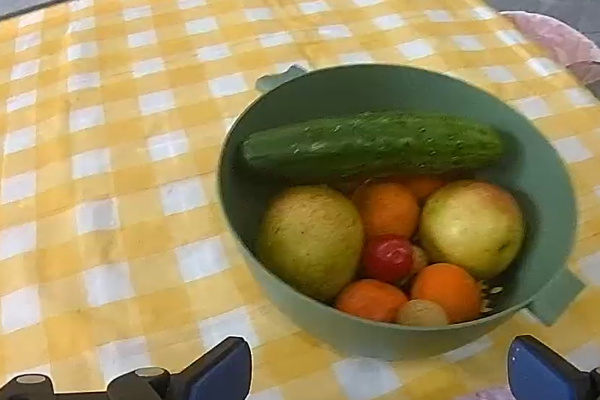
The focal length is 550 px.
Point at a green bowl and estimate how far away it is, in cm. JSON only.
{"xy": [244, 205], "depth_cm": 28.3}
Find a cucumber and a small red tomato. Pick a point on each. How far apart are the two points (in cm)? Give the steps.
Cucumber: pixel (374, 142), depth ≈ 29.4 cm
Small red tomato: pixel (385, 260), depth ≈ 29.3 cm
Difference across the image ≈ 6.4 cm
Depth difference = 29.4 - 29.3 = 0.1 cm
Straight-line distance = √(difference across the image² + depth difference²) = √(6.4² + 0.1²) = 6.4 cm
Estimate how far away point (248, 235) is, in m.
0.278
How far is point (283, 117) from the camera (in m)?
0.324
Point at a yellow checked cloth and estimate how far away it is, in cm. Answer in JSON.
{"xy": [4, 205], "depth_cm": 32.8}
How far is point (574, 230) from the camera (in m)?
0.270
